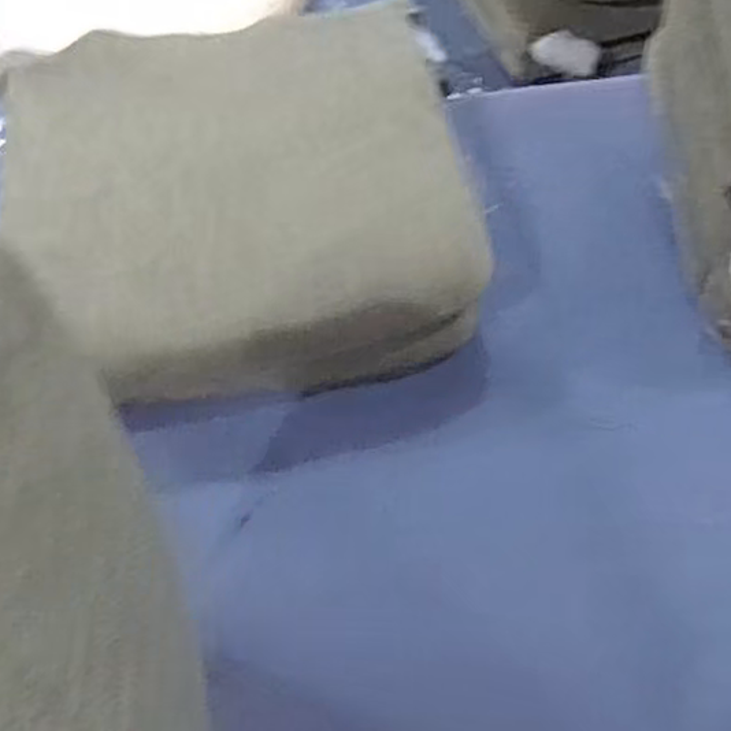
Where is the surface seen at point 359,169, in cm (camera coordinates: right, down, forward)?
(-0.5, -17.8, 83.0)

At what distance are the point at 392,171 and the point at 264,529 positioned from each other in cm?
33.6

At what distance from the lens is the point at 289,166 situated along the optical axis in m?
0.855

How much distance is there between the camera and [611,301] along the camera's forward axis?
86.6 centimetres

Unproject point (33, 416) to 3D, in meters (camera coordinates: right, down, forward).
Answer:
(-0.155, 0.024, 0.432)

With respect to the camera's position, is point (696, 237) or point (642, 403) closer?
point (642, 403)

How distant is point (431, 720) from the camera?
67.9 cm

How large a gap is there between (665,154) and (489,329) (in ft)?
0.972

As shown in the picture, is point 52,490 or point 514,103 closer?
point 52,490

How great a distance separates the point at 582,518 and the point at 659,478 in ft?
0.265

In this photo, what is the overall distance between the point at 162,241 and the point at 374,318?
0.203m

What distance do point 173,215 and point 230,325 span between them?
13.1 centimetres

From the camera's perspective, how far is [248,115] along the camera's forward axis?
90.8 centimetres

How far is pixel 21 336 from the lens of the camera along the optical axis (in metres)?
0.442

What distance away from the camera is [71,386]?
50.3 cm

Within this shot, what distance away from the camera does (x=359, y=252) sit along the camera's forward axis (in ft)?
2.568

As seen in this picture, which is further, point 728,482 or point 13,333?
point 728,482

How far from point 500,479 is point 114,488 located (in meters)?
0.374

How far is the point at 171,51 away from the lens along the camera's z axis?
3.286 feet

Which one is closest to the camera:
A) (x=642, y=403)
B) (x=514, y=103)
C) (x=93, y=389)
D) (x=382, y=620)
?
(x=93, y=389)

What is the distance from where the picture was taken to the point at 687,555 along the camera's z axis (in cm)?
72.7

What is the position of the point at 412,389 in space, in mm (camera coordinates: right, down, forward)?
(45, 23, 849)

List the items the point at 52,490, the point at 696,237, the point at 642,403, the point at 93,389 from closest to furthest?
the point at 52,490 → the point at 93,389 → the point at 642,403 → the point at 696,237
